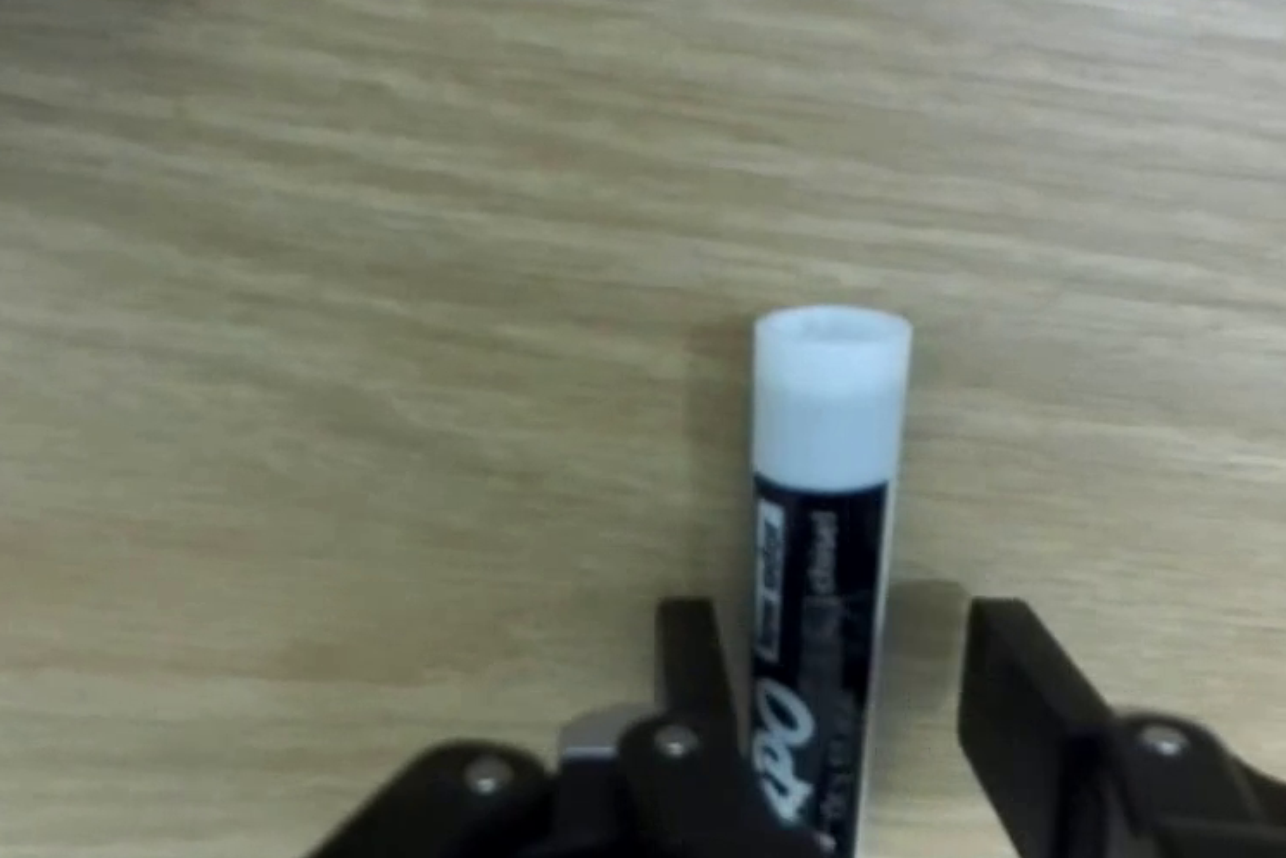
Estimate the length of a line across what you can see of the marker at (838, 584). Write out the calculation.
Actual span ≈ 1.7 cm
Opposite edges: (753, 577), (887, 588)
Span in the image = √((887 − 753)² + (588 − 577)²) = 134 px
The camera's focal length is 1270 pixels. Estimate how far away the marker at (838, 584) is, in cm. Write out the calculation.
Distance from the camera = focal length × actual span ÷ span in the image = 1270 × 1.7 ÷ 134 = 16.1 cm
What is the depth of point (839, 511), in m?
0.150
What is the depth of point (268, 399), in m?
0.157
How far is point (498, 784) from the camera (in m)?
0.117
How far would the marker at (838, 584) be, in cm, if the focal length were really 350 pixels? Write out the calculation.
Distance from the camera = focal length × actual span ÷ span in the image = 350 × 1.7 ÷ 134 = 4.4 cm
